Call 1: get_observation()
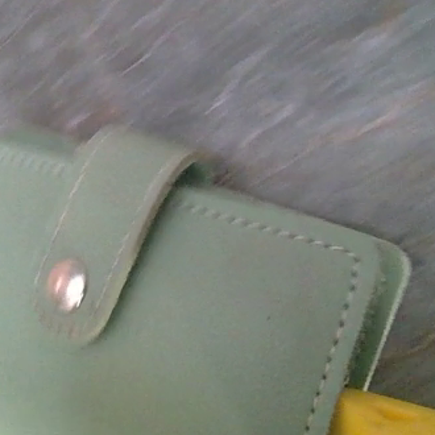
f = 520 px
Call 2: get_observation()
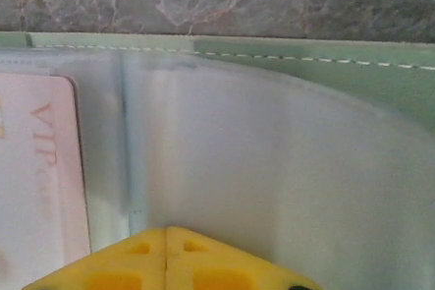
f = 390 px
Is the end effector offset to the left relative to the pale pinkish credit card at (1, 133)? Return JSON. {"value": false}
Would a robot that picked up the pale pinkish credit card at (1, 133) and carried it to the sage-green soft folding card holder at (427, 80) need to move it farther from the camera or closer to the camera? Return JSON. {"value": "closer"}
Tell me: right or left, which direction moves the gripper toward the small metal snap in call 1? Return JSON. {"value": "left"}
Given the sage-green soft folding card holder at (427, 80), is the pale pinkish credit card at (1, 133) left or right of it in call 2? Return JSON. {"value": "left"}
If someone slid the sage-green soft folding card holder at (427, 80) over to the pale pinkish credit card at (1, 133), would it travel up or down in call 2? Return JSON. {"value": "down"}
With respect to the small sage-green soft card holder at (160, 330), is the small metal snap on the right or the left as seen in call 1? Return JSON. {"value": "left"}
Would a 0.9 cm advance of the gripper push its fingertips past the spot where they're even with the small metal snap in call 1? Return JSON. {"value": false}
